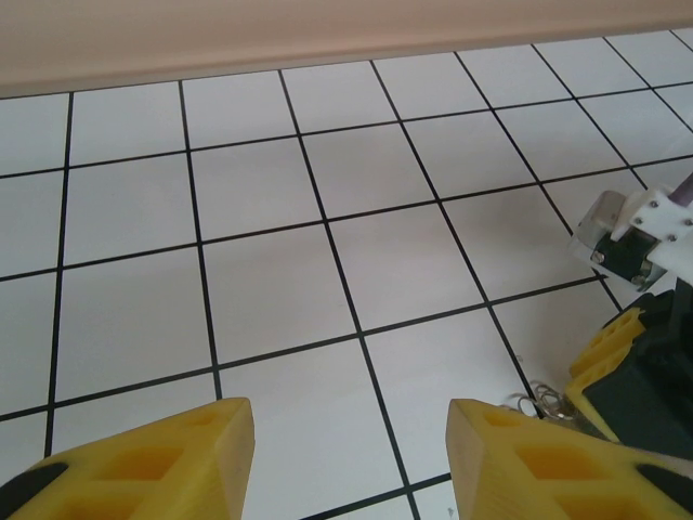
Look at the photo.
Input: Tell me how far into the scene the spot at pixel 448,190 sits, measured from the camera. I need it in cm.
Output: ~37.4 cm
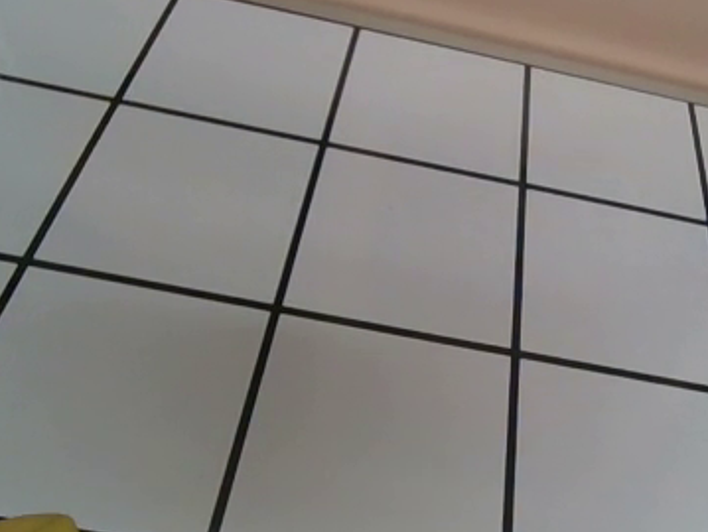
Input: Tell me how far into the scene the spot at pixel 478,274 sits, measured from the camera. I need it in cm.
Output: ~34.5 cm
